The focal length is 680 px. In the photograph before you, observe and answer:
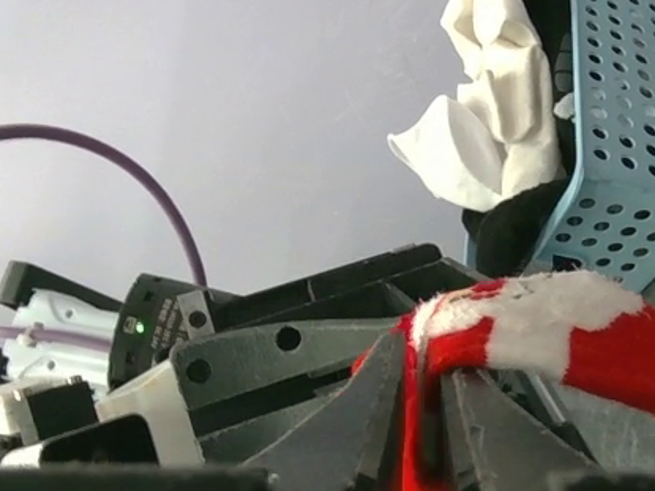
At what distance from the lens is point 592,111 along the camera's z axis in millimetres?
338

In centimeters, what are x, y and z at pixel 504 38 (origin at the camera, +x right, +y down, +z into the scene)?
(10.9, -12.7, 41.0)

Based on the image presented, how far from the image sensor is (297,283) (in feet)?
0.849

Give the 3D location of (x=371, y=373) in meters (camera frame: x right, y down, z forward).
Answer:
(0.008, 0.022, 0.115)

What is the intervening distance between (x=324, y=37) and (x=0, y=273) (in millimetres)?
455

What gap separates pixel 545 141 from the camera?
0.395m

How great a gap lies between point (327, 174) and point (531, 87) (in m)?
0.417

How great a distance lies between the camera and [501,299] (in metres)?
0.126

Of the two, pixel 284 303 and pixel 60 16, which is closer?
pixel 284 303

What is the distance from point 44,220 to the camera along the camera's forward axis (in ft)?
2.679

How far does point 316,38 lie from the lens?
76.6 centimetres

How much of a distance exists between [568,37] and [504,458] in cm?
37.7

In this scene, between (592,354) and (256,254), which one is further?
(256,254)

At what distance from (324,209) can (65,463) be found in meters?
0.604

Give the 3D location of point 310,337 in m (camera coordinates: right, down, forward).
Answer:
(-0.005, 0.029, 0.214)

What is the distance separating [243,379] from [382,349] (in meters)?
0.105

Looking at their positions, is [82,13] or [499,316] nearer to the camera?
[499,316]

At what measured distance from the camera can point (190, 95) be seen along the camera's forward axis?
78.7 centimetres

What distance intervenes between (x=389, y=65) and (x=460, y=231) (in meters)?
0.209

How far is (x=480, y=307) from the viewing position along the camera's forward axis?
0.411ft

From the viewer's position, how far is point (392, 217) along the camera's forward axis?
808 millimetres

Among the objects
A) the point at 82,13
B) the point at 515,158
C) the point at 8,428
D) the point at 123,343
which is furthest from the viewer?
the point at 82,13

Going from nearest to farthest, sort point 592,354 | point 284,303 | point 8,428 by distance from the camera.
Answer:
point 592,354, point 8,428, point 284,303
